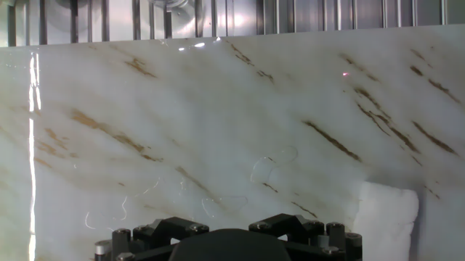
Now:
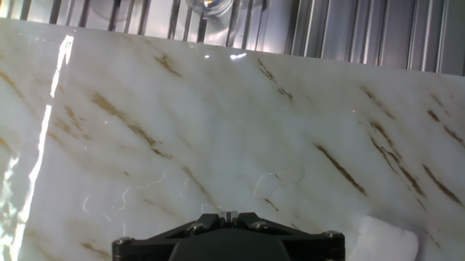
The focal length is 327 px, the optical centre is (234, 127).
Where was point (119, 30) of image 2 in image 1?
[83, 41]
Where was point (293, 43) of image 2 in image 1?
[264, 21]
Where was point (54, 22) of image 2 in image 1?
[13, 44]
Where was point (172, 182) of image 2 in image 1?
[168, 184]
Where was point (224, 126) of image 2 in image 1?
[210, 119]
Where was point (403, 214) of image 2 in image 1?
[400, 174]
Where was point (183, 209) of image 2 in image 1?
[184, 208]
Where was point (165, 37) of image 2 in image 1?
[131, 39]
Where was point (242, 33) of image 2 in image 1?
[210, 20]
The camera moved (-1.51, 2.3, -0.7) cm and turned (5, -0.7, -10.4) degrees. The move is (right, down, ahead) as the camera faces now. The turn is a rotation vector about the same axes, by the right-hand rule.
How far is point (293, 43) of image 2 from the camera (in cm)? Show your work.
Match in image 1: (264, 21)
Lens distortion: small
With the camera's turn undone = (264, 21) rotated by (-5, 0.7, 10.4) degrees = (283, 59)
Shift in y = 59 - 43 = 16 px
Pixels from centre = 59 - 127 = -68 px
Depth = (focal length × move down - pixels from centre × move ahead) / shift = (327 × 2.3 - (-68) × (-0.7)) / 16 = (752.1 - 47.6) / 16 = 704.5 / 16 = 44.0 cm
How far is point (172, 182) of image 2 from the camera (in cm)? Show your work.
Match in image 1: (168, 184)
Lens distortion: small
With the camera's turn undone = (168, 184) rotated by (-5, 0.7, 10.4) degrees = (159, 201)
Shift in y = 201 - 182 = 19 px
Pixels from centre = 201 - 127 = 74 px
Depth = (focal length × move down - pixels from centre × move ahead) / shift = (327 × 2.3 - 74 × (-0.7)) / 19 = (752.1 - (-51.8)) / 19 = 803.9 / 19 = 42.3 cm
